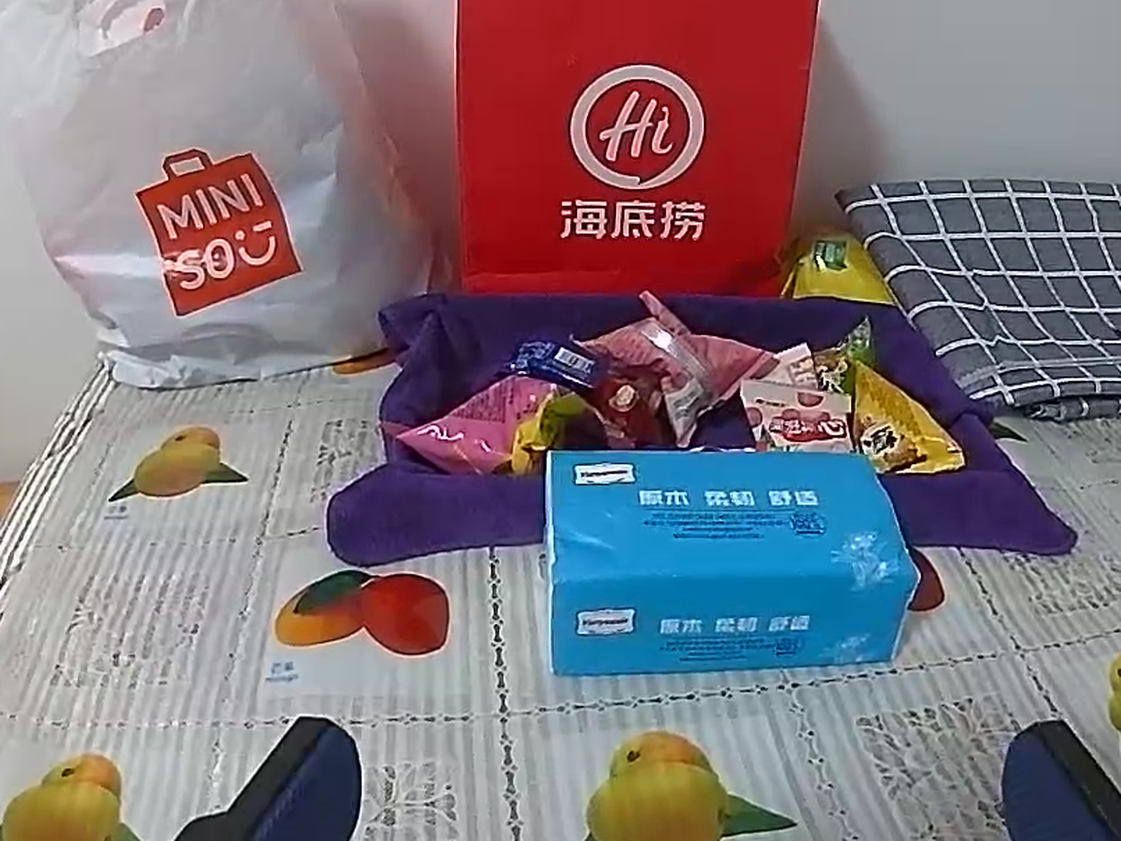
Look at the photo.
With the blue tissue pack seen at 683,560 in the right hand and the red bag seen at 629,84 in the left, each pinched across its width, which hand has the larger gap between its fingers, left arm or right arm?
left arm
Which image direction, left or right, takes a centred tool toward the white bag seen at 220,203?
left
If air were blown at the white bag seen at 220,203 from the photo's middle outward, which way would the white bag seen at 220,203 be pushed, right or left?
left
